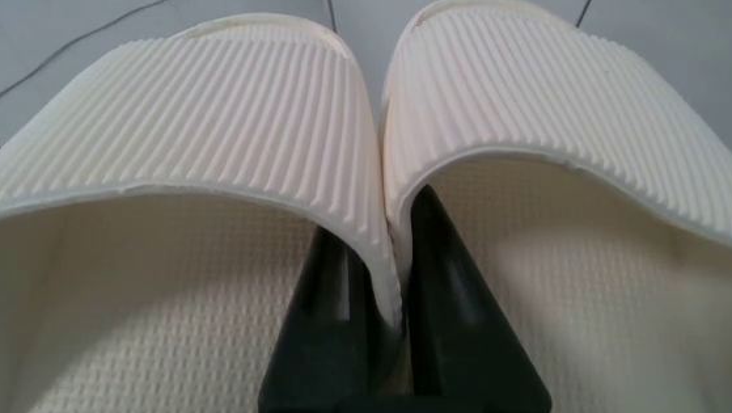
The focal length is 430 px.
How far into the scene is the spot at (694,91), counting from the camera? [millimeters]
393 mm

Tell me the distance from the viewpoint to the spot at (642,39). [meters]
0.413 m

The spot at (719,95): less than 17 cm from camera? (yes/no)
no

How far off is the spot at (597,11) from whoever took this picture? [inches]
17.1 in

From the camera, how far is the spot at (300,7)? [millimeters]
863 mm

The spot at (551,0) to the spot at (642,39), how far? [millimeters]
98 mm

